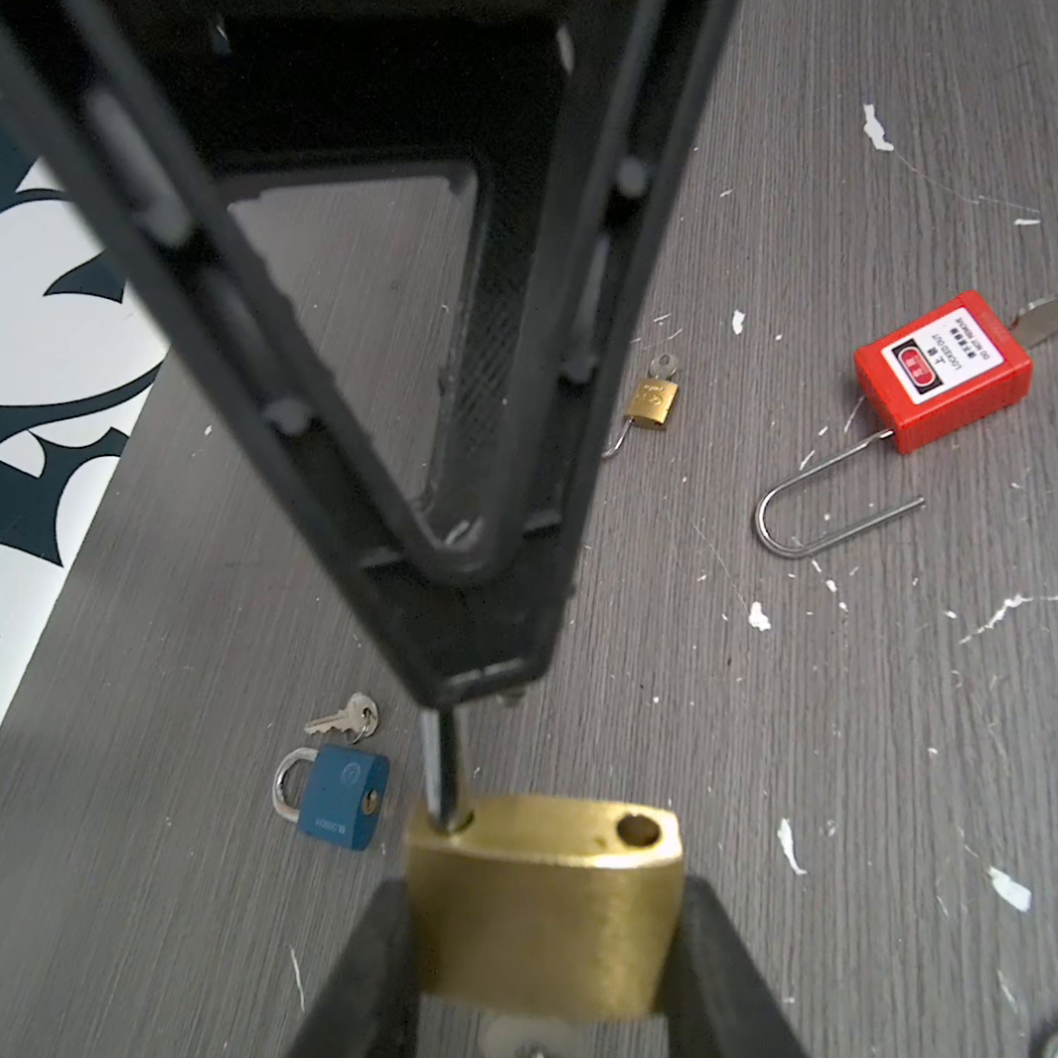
1. To keep a napkin apart from the small silver key at (358, 719), which side of the photo, right or left, should it be placed on?
right
2. Is there more horizontal room between the blue padlock at (345, 789) and the right edge of the photo than between it and the left edge?
yes
3. Would a leftward swipe starting at the brass padlock at (543, 897), as seen by the camera, head toward the small silver key at (358, 719)?
yes
4. If the arm slides the blue padlock at (345, 789) to the left in the image, does that move it away from or toward the brass padlock at (543, 897)?
away from
